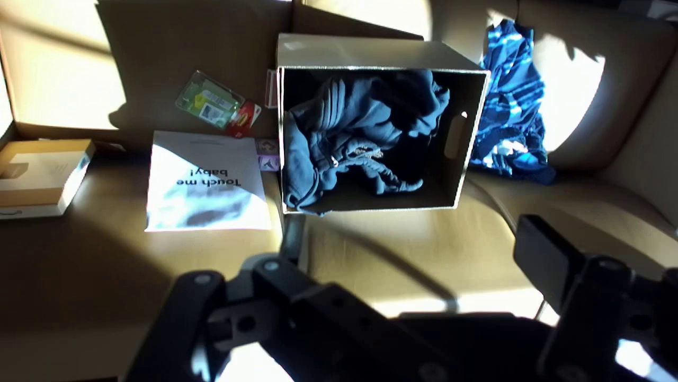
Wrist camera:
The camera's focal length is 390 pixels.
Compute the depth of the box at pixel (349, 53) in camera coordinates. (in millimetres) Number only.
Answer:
745
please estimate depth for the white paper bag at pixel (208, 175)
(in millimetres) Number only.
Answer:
853
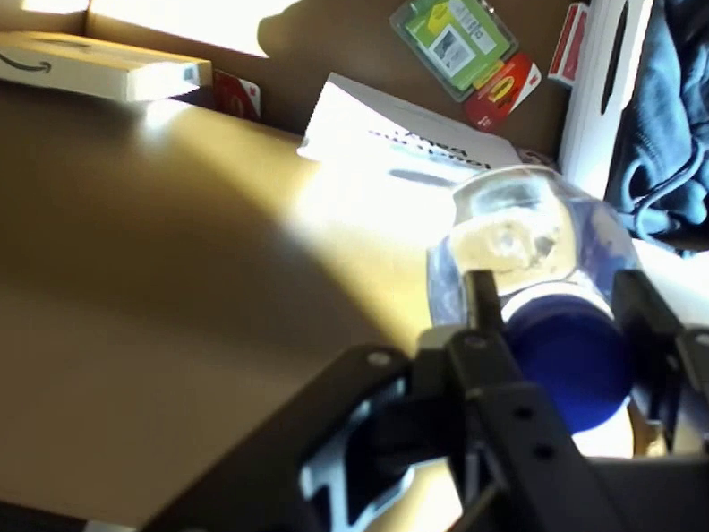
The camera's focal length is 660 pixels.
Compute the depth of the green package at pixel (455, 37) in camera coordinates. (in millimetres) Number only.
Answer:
726
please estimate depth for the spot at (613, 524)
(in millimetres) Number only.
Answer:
72
